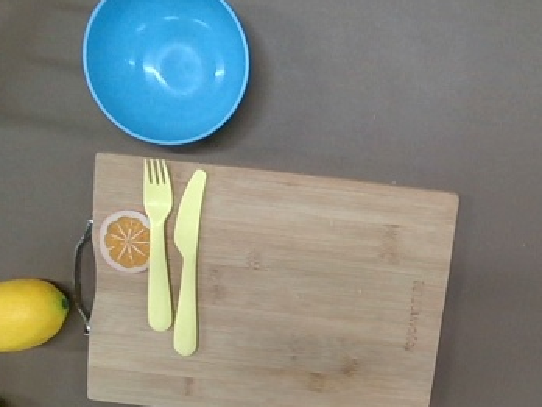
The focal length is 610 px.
> Range to the point at [408, 256] in centimeters? Number only.
54.5
> How far is the point at [425, 169] located from the point at [376, 322] in centimeters? Number only.
15.0
> Give the depth of the point at [387, 49] relative to the camera. Measure in centimeters. Number only.
54.5
